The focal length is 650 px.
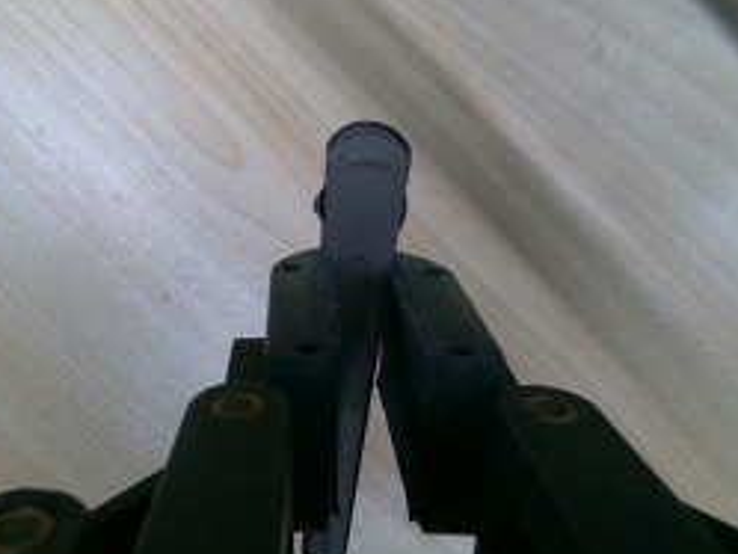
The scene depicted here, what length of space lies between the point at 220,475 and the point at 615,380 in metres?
0.14

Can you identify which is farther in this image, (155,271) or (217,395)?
(155,271)

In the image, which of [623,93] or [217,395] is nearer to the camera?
[217,395]

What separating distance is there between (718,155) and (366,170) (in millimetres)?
117

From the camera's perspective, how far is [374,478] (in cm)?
17.8

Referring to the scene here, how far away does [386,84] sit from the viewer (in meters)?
0.16

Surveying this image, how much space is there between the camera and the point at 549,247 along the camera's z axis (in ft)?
0.56

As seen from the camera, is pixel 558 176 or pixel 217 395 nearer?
pixel 217 395

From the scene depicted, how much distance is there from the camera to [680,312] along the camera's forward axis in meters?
0.17

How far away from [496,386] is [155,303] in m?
0.12

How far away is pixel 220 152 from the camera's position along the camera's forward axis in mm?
165

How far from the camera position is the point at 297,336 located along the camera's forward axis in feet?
0.26

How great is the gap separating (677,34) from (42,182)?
0.540 feet

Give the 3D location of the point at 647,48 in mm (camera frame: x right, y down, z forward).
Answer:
(67, -55, 163)

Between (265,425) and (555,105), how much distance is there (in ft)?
0.41

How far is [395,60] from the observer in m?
0.16

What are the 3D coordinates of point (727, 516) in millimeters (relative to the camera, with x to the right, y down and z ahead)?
(95, 64, 180)

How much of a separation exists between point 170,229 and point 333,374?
0.347ft

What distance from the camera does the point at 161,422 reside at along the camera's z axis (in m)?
0.17

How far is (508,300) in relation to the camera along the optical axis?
0.562ft

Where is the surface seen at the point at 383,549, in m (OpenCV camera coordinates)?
(0.004, 0.077, 0.181)
